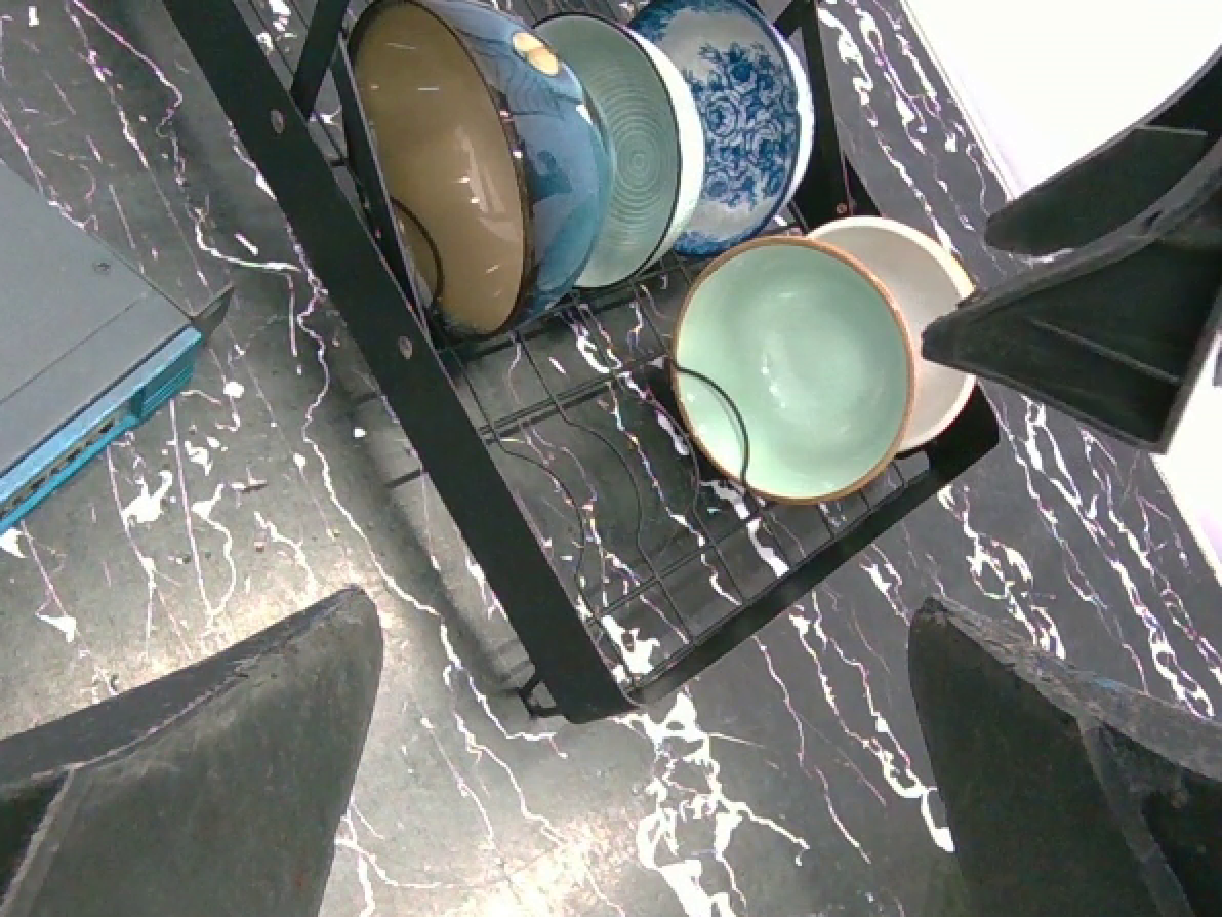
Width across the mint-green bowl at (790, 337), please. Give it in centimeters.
11.4 cm
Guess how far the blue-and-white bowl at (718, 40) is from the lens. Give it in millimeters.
426 mm
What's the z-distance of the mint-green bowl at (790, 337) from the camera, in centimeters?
42.0 cm
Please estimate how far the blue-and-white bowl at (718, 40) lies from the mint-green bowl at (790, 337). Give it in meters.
0.149 m
